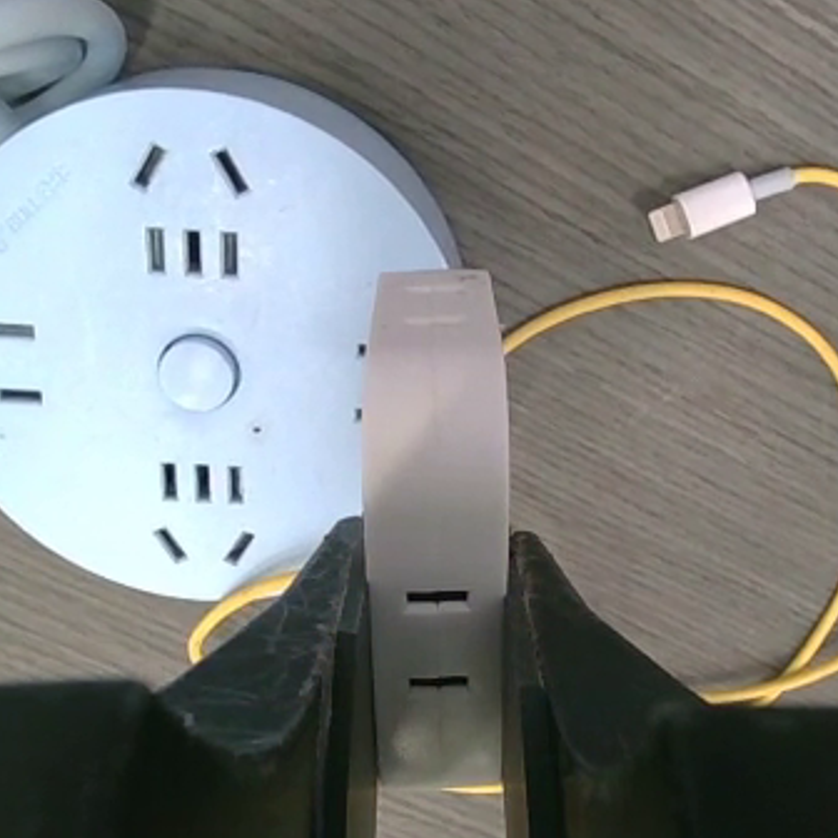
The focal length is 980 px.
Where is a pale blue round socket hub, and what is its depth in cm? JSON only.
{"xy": [153, 270], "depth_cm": 16.9}
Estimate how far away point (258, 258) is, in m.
0.17
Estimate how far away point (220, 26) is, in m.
0.18
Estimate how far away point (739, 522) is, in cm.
22.4
